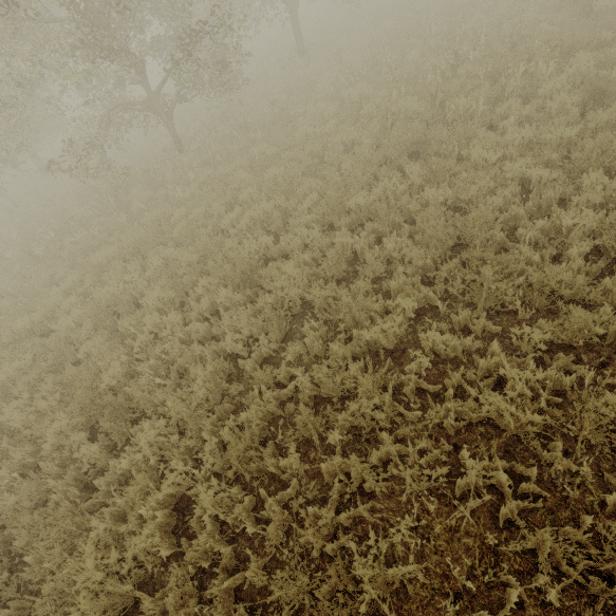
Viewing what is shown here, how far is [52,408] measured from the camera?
6055mm

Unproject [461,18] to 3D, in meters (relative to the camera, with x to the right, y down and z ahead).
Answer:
(5.26, -9.92, 11.36)

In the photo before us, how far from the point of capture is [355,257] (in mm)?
6244

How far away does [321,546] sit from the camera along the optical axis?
11.2 ft

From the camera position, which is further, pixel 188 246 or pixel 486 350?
pixel 188 246

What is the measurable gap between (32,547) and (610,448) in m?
6.48

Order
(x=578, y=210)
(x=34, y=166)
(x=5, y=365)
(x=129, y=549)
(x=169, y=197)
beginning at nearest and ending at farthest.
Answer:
(x=129, y=549), (x=578, y=210), (x=5, y=365), (x=169, y=197), (x=34, y=166)

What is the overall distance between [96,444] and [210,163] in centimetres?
921

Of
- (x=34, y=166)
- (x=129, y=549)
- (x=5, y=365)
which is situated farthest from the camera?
(x=34, y=166)

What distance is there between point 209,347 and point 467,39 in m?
12.2

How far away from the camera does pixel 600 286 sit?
13.1 feet

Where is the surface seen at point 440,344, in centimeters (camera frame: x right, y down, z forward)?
(166, 46, 420)

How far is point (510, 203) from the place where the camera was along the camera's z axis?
538cm

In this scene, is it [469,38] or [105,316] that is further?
[469,38]

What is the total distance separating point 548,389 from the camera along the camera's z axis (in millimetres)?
3470

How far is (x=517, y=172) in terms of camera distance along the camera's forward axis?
224 inches

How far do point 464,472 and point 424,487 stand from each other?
45 cm

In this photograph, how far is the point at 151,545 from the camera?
12.8 feet

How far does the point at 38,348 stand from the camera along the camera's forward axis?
7.17 m

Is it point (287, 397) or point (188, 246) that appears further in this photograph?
point (188, 246)

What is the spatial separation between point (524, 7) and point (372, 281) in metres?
12.3

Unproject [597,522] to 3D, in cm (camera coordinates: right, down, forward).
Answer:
(237, 175, 271)

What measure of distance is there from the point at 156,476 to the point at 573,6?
1564 centimetres
